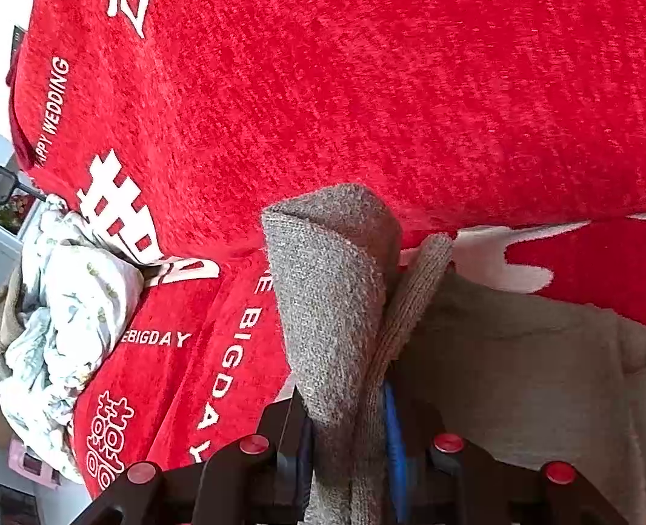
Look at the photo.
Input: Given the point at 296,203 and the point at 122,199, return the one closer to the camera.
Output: The point at 296,203, by the look of it.
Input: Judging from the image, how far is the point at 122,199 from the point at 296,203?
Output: Approximately 54.6 centimeters.
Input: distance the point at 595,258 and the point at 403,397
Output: 19.2 centimeters or so.
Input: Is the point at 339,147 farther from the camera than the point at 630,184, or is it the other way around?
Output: Looks like the point at 339,147.
